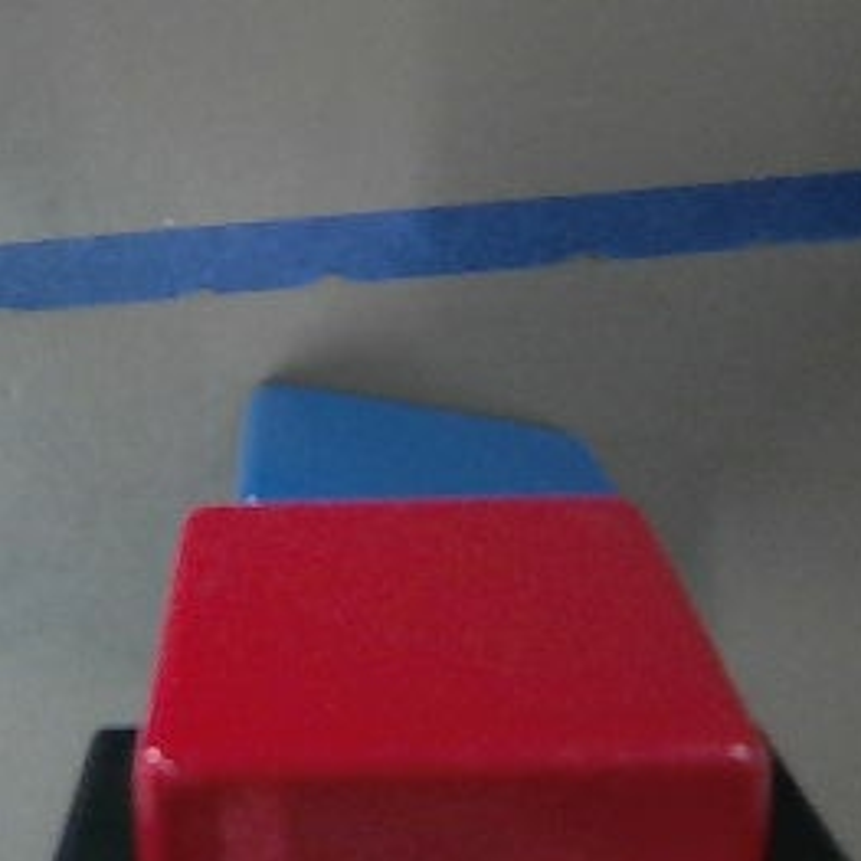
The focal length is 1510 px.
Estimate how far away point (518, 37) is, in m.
0.21
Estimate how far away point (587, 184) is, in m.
0.21
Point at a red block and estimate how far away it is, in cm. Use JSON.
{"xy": [453, 764], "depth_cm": 12.2}
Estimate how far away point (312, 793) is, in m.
0.12
